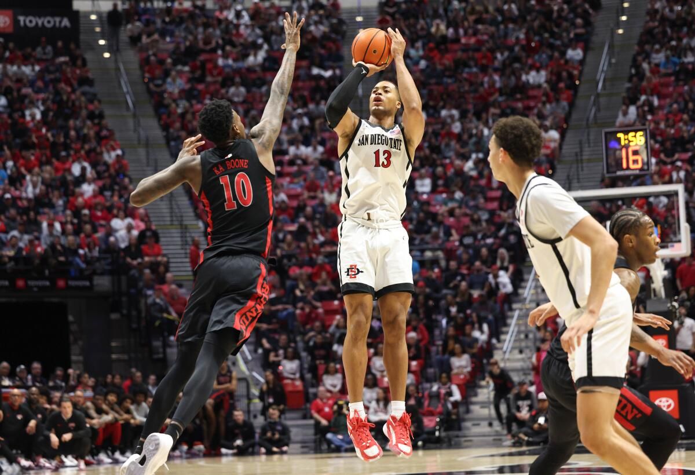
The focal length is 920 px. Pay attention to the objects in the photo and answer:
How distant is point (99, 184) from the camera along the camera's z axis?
75.9 feet

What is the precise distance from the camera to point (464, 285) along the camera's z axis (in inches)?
738

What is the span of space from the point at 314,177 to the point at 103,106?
8055 mm

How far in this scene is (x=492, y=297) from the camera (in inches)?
750

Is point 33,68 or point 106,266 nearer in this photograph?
point 106,266

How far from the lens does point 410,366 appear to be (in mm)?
17531

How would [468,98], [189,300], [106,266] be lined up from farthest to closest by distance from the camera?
[468,98]
[106,266]
[189,300]

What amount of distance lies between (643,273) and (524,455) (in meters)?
7.10

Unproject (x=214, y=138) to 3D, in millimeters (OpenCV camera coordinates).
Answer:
(-931, -692, 6395)

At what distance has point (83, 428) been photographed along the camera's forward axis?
583 inches

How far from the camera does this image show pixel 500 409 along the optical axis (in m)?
16.8

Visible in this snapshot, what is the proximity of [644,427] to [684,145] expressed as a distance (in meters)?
18.6

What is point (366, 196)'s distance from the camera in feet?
24.3

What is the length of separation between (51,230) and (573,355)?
1760 centimetres

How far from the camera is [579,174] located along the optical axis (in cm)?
2377

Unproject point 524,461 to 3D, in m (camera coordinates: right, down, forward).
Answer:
(2.01, 2.55, 10.45)

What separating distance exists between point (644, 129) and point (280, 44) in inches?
646

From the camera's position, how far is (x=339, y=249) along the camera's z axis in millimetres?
7422

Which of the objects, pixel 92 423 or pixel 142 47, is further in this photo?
pixel 142 47

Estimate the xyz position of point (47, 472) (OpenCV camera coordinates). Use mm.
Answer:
(-4163, 3262, 12742)

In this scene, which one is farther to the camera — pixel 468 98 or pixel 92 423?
pixel 468 98

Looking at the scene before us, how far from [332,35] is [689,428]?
1957cm

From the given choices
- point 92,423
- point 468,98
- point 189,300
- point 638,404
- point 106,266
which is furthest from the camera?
point 468,98
